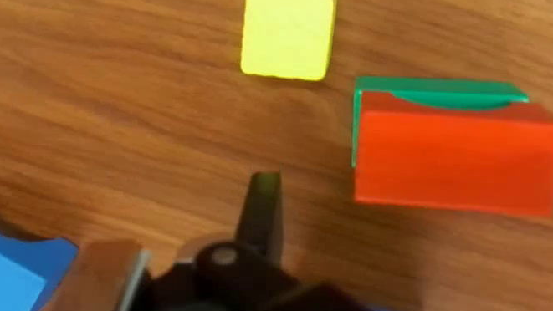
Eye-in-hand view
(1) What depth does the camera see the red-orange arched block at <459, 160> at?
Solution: 6.8 inches
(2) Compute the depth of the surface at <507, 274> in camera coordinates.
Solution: 9.8 inches
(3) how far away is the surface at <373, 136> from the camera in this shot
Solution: 7.0 inches
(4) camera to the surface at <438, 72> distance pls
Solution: 9.1 inches
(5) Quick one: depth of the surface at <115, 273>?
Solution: 4.3 inches
